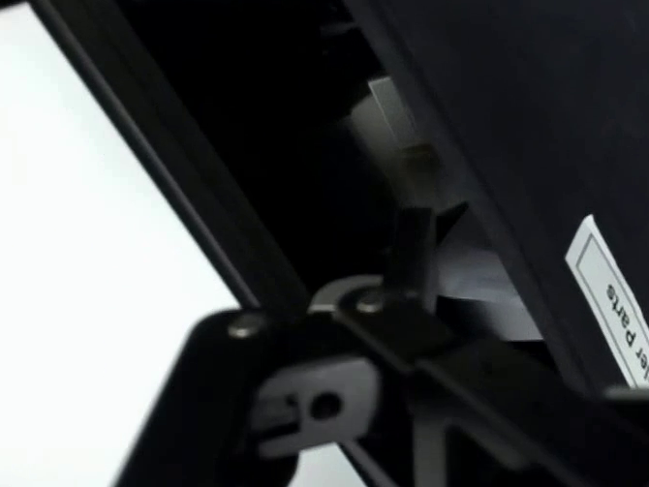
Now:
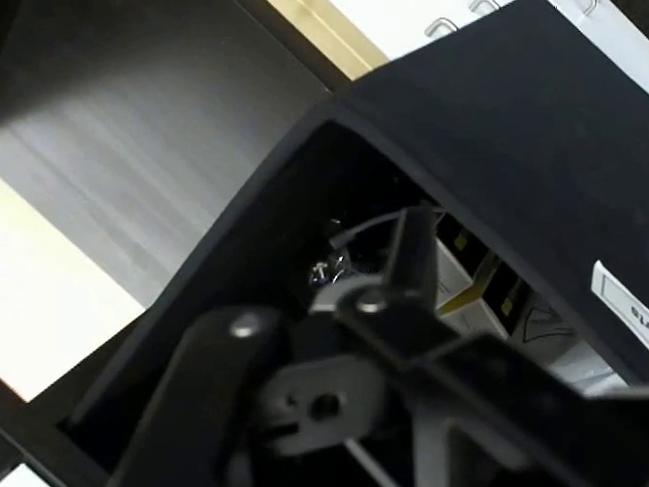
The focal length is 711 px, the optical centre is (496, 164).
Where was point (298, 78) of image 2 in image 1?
out of view
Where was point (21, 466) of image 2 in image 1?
[23, 3]
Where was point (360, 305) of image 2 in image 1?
on the gripper
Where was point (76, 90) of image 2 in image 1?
out of view
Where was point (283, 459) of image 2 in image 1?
on the gripper
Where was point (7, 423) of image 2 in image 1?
out of view
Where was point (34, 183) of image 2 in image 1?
out of view
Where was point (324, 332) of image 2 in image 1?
on the gripper
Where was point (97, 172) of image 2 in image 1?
out of view
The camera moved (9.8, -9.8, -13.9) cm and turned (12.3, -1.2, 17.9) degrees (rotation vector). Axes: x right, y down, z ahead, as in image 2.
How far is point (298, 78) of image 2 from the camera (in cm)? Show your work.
Match in image 1: out of view, so can't triangulate
Estimated depth: about 62.5 cm
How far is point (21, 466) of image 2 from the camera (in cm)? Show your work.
Match in image 1: (23, 3)
Lens distortion: small
Without the rotation = (23, 3) rotated by (-12.3, 1.2, -17.9) degrees = (43, 304)
Shift in y = 304 - 466 = -162 px
Pixels from centre = 304 - 164 = 140 px
Depth = (focal length * move down - pixels from centre * move ahead) / shift = (711 * (-9.8) - 140 * (-13.9)) / (-162) = (-6967.8 - (-1946)) / (-162) = -5021.8 / (-162) = 31.0 cm
